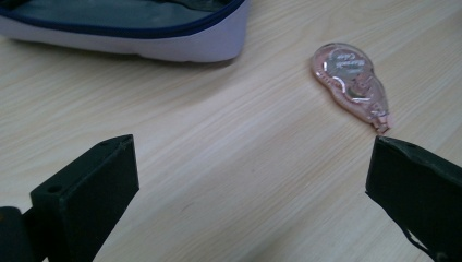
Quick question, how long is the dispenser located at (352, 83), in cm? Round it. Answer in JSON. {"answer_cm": 9}
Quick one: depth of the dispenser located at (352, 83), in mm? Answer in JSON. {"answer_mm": 195}
